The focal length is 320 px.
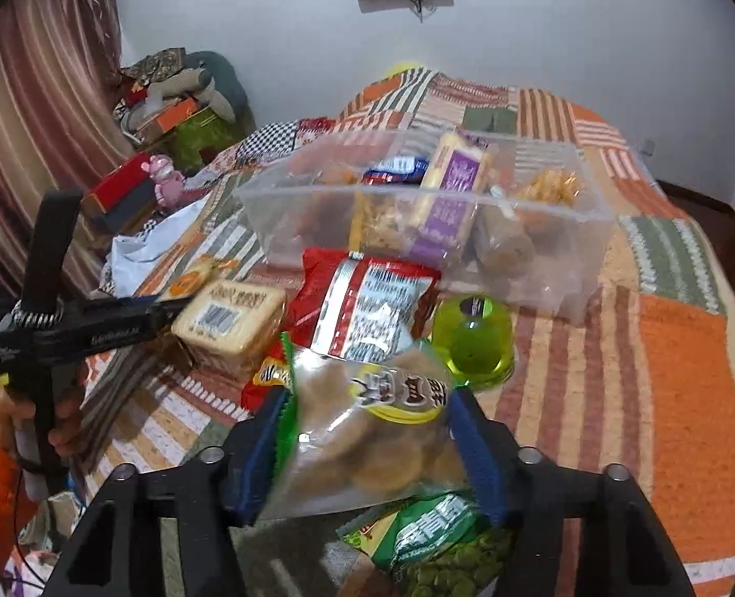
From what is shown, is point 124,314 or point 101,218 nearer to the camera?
point 124,314

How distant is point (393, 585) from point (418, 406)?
7.5 cm

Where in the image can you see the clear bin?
(574, 283)

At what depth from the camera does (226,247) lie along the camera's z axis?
0.315 metres

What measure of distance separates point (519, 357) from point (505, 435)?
97 mm

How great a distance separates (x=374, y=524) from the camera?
0.323 feet

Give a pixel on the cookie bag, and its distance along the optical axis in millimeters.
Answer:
[378, 433], 92 millimeters

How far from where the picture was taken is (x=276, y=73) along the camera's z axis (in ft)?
4.286

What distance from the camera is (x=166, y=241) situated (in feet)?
2.166

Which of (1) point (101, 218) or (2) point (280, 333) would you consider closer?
(2) point (280, 333)

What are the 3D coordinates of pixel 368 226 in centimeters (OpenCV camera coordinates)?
(0.1, -4.5, 19.6)

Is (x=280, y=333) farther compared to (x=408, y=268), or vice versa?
(x=408, y=268)

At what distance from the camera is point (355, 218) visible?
19.5 centimetres

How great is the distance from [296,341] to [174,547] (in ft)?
0.435

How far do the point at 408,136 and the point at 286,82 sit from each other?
150.5 cm

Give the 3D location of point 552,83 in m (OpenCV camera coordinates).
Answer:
(0.837, -0.997, 1.034)

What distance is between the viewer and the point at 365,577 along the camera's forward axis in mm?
88

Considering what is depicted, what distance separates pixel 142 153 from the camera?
853mm

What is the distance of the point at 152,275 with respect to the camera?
1.282 feet
